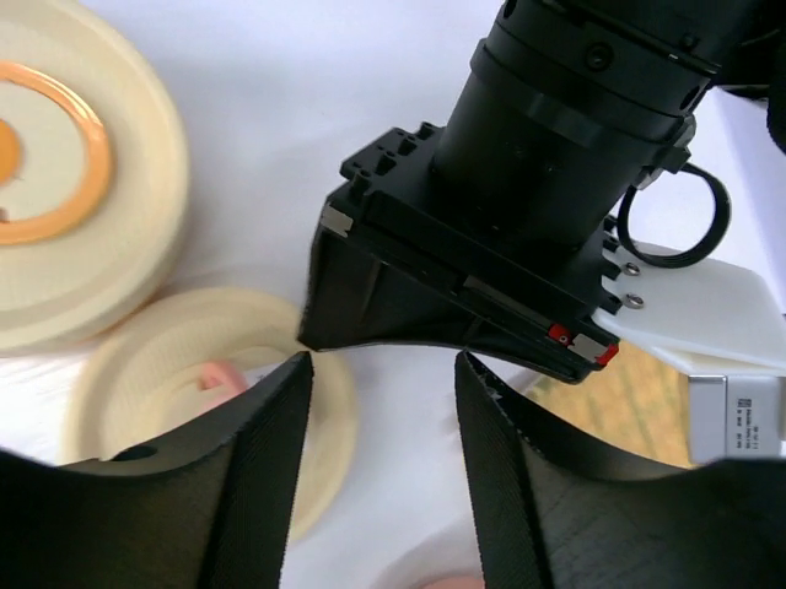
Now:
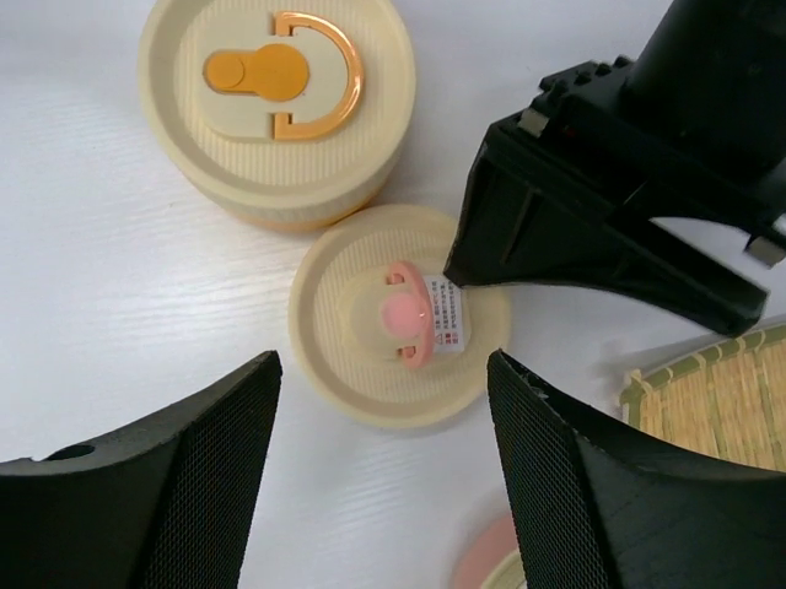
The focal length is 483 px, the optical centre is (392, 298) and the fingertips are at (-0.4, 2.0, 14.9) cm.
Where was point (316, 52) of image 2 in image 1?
[29, 117]
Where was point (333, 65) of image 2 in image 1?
[59, 134]
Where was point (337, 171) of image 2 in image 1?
[96, 275]
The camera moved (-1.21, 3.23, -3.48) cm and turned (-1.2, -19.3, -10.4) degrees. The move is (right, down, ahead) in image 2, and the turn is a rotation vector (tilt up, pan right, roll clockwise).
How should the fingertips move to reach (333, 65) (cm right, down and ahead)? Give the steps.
Same point in image 1: (59, 134)
Lens distortion: small
Corrected for the turn = (59, 134) rotated by (1.2, 19.3, 10.4) degrees = (287, 110)
Disparity in x = 287 - 333 = -46 px
Pixels from centre = 287 - 392 = -105 px
Depth = (focal length * move right - pixels from centre * move ahead) / disparity = (483 * (-1.21) - (-105) * (-3.48)) / (-46) = (-584.43 - 365.4) / (-46) = -949.83 / (-46) = 20.6 cm
Right of the camera = (x - centre x) * depth / focal length = (333 - 392) * 20.6 / 483 = -2.5 cm
Down from the camera = (y - centre y) * depth / focal length = (65 - 298) * 20.6 / 483 = -9.9 cm
Offset = (right, down, depth) - fingertips = (-2.5, -9.9, 20.6) - (-0.4, 2.0, 14.9) = (-2.1, -11.9, 5.7) cm
Would the fingertips close on that exact spot? no
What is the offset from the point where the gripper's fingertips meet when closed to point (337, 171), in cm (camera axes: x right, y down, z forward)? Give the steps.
Same point in image 1: (96, 275)
Lens distortion: small
Corrected for the turn = (96, 275) rotated by (1.2, 19.3, 10.4) degrees = (295, 235)
Disparity in y = 235 - 171 = 64 px
Pixels from centre = 235 - 298 = -63 px
Depth = (focal length * move down - pixels from centre * move ahead) / disparity = (483 * 3.23 - (-63) * (-3.48)) / 64 = (1560.09 - 219.24) / 64 = 1340.85 / 64 = 21.0 cm
Right of the camera = (x - centre x) * depth / focal length = (337 - 392) * 21.0 / 483 = -2.4 cm
Down from the camera = (y - centre y) * depth / focal length = (171 - 298) * 21.0 / 483 = -5.5 cm
Offset = (right, down, depth) - fingertips = (-2.4, -5.5, 21.0) - (-0.4, 2.0, 14.9) = (-2.0, -7.5, 6.1) cm
Would the fingertips close on that exact spot? no
